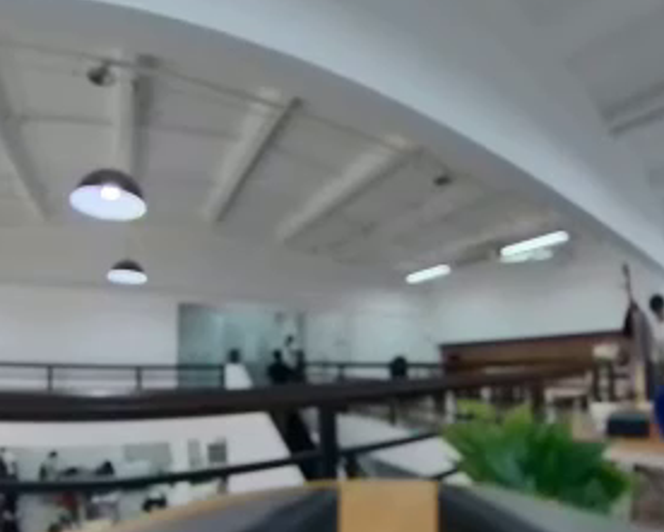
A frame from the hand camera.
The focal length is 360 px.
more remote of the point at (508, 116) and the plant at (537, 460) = the point at (508, 116)
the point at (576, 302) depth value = 5.5 m
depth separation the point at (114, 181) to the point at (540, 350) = 3.4 m
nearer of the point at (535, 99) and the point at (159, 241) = the point at (535, 99)
